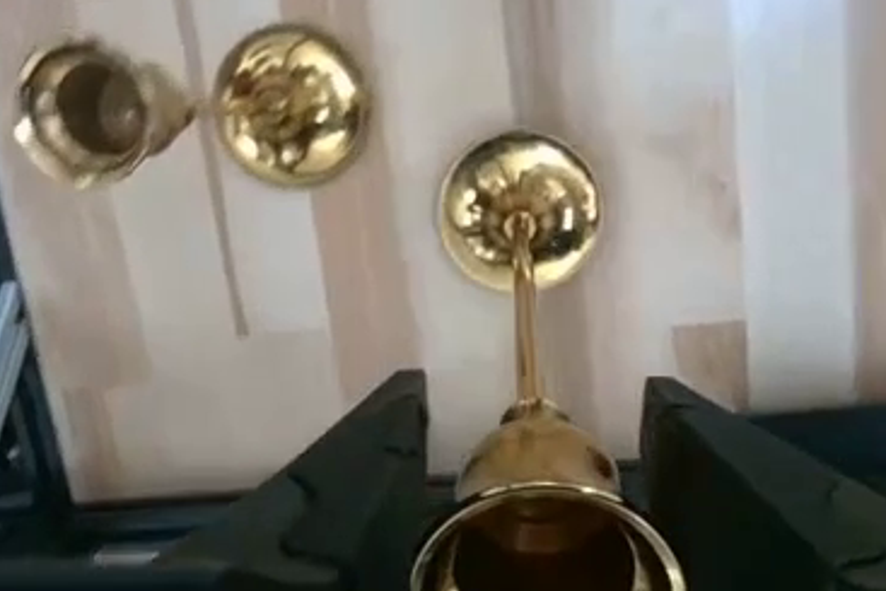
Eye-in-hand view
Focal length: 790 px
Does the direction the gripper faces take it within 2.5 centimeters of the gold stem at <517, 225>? No
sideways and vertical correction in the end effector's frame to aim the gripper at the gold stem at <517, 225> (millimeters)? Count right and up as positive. [10, -35]
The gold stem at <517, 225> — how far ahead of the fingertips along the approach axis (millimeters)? 198
